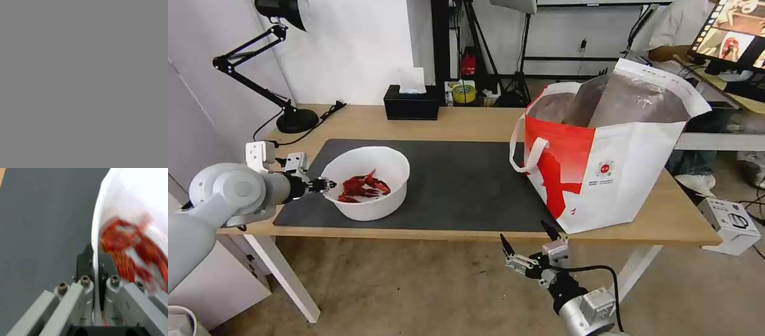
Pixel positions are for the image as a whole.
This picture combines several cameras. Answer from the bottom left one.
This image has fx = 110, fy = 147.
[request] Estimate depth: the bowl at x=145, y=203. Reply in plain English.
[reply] The bowl at x=145, y=203 lies at roughly 20.6 centimetres from the camera.
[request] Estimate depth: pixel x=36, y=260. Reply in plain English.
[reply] Pixel x=36, y=260 lies at roughly 17.6 centimetres from the camera.
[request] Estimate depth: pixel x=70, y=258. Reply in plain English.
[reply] Pixel x=70, y=258 lies at roughly 18.9 centimetres from the camera.
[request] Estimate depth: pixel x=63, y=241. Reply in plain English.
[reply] Pixel x=63, y=241 lies at roughly 19.5 centimetres from the camera.
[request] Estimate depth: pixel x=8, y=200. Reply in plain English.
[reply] Pixel x=8, y=200 lies at roughly 19.6 centimetres from the camera.
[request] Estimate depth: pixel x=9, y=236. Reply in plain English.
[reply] Pixel x=9, y=236 lies at roughly 17.8 centimetres from the camera.
